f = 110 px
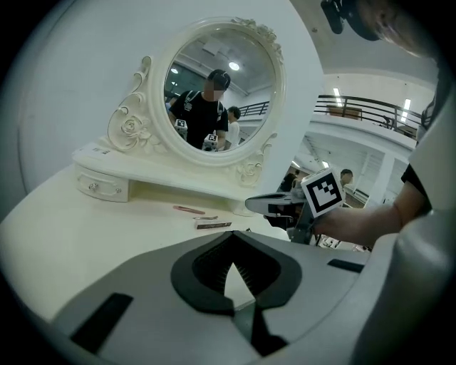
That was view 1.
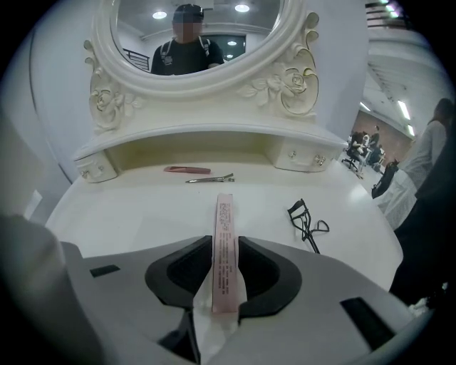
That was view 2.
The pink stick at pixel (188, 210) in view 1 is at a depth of 34.5 cm.
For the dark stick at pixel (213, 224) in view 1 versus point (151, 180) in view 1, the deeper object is the dark stick at pixel (213, 224) in view 1.
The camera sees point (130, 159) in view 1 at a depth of 26.8 cm.
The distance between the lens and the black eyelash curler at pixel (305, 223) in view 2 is 11.2 cm.
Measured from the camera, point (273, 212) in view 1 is 20.0 cm away.
